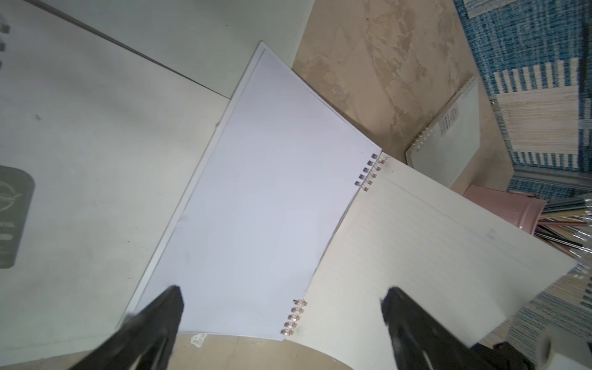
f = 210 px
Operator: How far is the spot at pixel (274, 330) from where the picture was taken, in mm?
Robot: 263 millimeters.
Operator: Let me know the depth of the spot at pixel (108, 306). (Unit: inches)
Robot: It's roughly 6.4 inches from the lens.
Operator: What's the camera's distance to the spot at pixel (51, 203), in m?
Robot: The spot at pixel (51, 203) sits about 0.134 meters away.
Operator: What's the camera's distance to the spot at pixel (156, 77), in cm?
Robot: It's roughly 15.1 centimeters from the lens.
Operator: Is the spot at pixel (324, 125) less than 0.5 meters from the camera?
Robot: Yes.
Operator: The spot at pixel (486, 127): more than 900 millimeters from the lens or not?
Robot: No.
